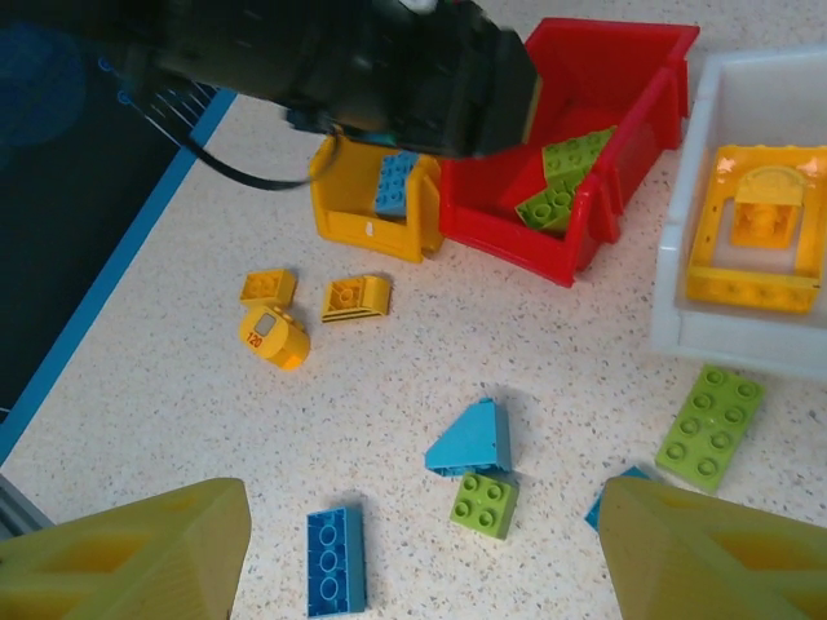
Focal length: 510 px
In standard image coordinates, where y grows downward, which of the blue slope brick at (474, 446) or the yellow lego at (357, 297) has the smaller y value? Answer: The yellow lego
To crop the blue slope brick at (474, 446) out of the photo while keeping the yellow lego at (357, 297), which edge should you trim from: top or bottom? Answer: Bottom
